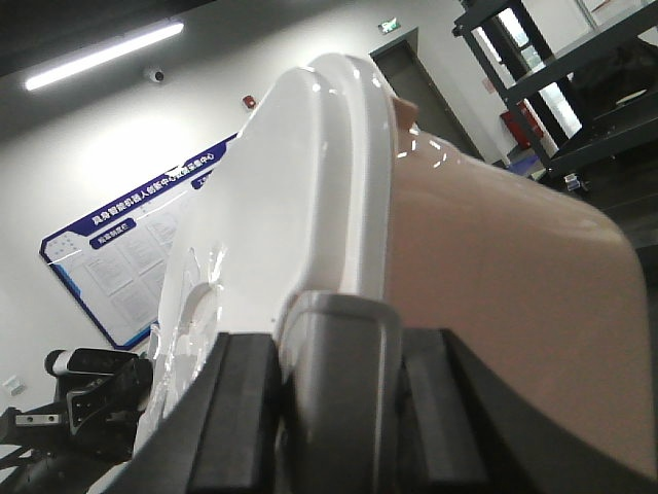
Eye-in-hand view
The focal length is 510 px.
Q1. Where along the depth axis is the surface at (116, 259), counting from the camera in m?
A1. 3.365 meters from the camera.

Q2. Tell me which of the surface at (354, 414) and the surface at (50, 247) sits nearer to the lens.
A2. The surface at (354, 414) is nearer the lens.

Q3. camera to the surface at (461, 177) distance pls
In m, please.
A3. 0.179 meters from the camera.

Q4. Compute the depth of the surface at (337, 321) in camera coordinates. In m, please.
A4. About 0.102 meters.

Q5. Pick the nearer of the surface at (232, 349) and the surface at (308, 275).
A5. It's the surface at (232, 349).

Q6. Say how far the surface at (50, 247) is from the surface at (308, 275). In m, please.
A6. Just about 3.532 meters.

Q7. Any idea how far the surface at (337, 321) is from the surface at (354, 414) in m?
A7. Just about 0.018 meters.

